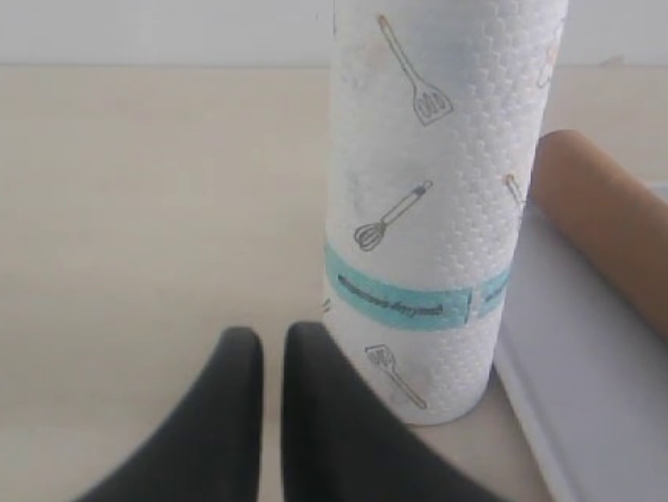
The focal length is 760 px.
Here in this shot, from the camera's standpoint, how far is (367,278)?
1.006 ft

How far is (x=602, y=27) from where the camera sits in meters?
0.675

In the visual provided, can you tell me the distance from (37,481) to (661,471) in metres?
0.258

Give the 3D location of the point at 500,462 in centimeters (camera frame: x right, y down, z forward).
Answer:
(7.0, 9.0, 33.8)

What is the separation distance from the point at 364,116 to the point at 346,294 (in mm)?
84

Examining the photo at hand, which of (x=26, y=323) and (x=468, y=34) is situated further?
(x=26, y=323)

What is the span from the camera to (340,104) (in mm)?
277

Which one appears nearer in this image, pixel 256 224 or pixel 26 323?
pixel 26 323

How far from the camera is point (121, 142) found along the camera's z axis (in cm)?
54.2

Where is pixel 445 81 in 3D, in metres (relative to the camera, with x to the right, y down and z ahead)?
(0.036, -0.055, 0.248)

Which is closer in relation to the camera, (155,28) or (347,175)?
(347,175)

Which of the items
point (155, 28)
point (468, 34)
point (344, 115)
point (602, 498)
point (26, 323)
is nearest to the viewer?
point (468, 34)

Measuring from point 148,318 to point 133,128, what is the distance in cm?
21.9

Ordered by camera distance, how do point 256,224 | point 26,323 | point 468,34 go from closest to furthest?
point 468,34 < point 26,323 < point 256,224

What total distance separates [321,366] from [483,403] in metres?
0.276

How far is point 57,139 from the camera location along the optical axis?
0.540 m

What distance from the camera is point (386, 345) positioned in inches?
12.68

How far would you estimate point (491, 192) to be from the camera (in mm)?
279

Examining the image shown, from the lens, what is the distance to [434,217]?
0.281m

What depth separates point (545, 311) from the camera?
41.4 cm

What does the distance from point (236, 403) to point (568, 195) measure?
388 millimetres

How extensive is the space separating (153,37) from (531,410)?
456 millimetres

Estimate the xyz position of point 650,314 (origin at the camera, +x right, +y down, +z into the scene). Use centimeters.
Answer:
(15.5, 3.1, 39.5)
